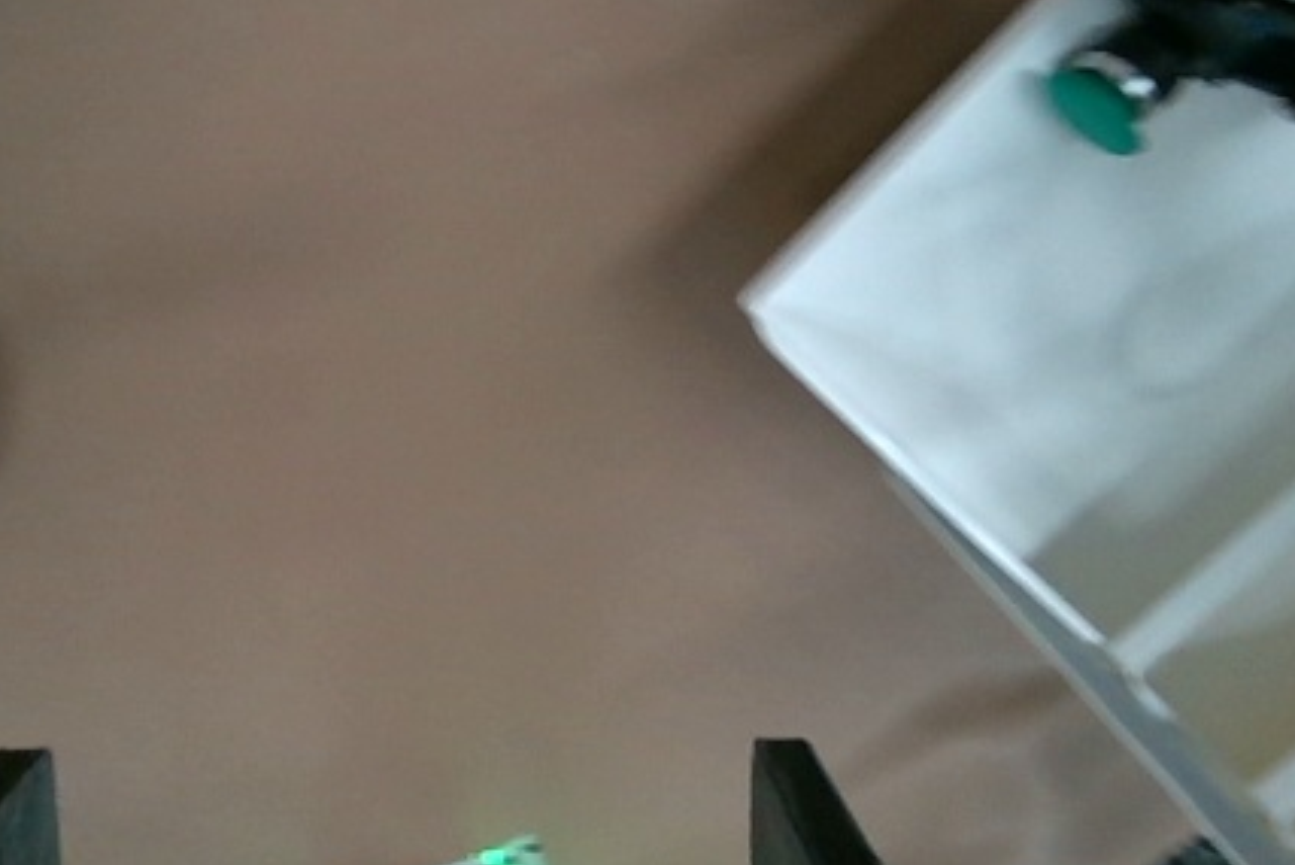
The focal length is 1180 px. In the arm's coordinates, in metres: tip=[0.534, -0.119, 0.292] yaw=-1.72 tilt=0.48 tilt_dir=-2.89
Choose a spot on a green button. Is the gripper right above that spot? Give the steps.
Green button: pixel (1087, 98)
Spot straight below the gripper: (281, 88)
Offset right in the image ≈ 0.270 m
Offset up in the image ≈ -0.002 m
Image right, in the arm's axes = (cos(yaw), sin(yaw)) = (cos(-1.72), sin(-1.72)) = (-0.149, -0.989)
Image up, in the arm's axes = (-sin(yaw), cos(yaw)) = (0.989, -0.149)
Move = offset right × image right + offset up × image up = 0.270 × (-0.149, -0.989) + (-0.002) × (0.989, -0.149) = (-0.042, -0.267) m
New position = tip + move = (0.534, -0.119) + (-0.042, -0.267) = (0.492, -0.386) m
Distance to move = √((-0.042)² + (-0.267)²) = 0.270 m
Lined up (within 0.02 m)? 0.270 ≥ 0.02, so no
